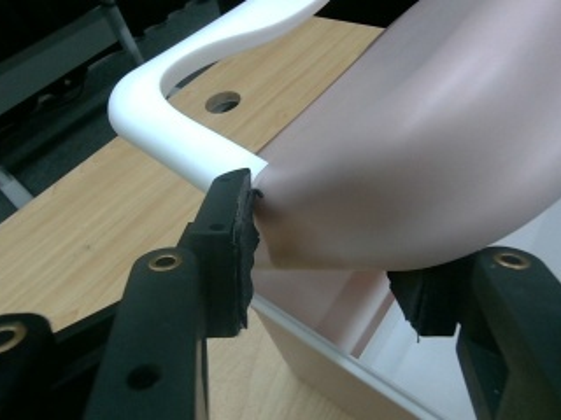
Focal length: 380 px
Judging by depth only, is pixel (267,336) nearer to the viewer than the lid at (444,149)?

No.

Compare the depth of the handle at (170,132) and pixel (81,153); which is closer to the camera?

The handle at (170,132).

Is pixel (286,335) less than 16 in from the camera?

Yes.

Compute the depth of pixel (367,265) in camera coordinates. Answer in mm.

87 mm.

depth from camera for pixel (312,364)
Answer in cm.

19.5 cm.

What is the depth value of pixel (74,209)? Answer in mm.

433 mm.

